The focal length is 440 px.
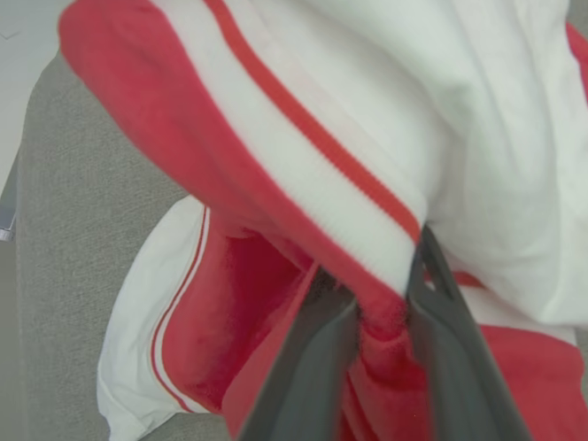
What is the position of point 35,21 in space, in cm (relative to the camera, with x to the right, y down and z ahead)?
(-30.8, -24.0, 55.6)

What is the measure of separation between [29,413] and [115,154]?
155 millimetres

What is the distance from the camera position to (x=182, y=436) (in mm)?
235

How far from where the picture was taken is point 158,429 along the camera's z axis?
0.785ft

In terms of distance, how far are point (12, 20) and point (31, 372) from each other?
0.478 metres

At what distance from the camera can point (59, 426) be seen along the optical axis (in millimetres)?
258

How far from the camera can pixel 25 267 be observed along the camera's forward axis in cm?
29.4

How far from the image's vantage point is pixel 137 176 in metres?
0.273

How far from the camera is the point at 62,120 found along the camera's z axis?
0.307m

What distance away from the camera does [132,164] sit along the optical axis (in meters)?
0.276

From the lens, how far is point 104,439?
0.248 meters

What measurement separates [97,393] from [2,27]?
1.697 ft

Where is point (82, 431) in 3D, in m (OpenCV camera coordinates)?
(-0.112, 0.114, 0.252)

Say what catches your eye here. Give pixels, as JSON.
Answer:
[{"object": "garment", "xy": [349, 123]}]
